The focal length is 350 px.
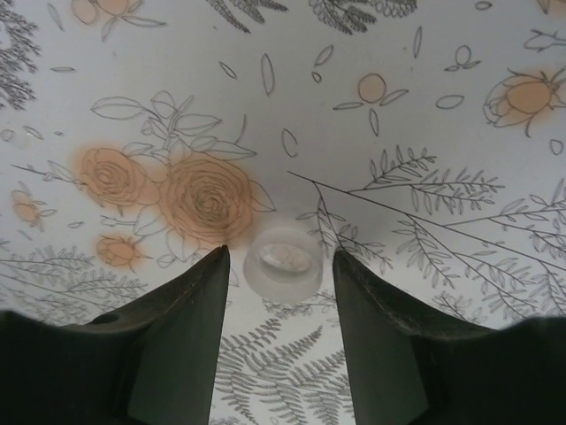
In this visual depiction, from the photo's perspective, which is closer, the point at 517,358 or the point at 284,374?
the point at 517,358

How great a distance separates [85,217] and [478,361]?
16.3 centimetres

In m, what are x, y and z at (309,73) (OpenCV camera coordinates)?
(0.008, -0.046, 0.115)

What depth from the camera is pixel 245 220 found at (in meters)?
0.147

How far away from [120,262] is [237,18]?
123 mm

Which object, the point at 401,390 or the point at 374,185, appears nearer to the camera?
the point at 401,390

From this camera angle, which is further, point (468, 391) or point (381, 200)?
point (381, 200)

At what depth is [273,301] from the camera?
0.167 m

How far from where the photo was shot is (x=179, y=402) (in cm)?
8.1

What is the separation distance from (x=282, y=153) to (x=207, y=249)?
58mm

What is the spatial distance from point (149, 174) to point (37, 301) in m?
0.116

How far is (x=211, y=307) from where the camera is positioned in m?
0.111

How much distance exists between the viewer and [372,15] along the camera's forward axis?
10.5 cm

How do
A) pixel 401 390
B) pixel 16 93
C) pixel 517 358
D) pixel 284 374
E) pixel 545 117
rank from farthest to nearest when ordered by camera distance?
pixel 284 374 → pixel 16 93 → pixel 545 117 → pixel 401 390 → pixel 517 358

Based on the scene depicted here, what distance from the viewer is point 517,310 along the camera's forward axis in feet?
0.495

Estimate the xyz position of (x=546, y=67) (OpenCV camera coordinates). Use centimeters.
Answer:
(8.0, -4.4, 10.5)

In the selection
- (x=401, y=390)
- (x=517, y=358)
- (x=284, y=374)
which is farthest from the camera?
(x=284, y=374)

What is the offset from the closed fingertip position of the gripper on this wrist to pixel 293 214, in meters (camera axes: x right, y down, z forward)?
(0.005, -0.018, -0.007)

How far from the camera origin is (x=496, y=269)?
0.142 metres

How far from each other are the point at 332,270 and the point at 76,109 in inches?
4.74

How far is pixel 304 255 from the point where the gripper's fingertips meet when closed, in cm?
1.1

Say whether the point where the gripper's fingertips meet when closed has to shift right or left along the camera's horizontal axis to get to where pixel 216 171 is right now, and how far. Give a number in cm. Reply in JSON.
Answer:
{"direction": "left", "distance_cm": 2.5}

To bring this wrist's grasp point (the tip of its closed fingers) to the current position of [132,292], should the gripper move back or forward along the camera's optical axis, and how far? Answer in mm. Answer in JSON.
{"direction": "forward", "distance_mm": 28}

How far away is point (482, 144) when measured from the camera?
0.119 metres

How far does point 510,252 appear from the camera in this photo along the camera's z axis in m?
0.137

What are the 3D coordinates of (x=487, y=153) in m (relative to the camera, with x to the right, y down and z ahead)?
(0.071, -0.020, 0.120)

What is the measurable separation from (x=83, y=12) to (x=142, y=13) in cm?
2.1
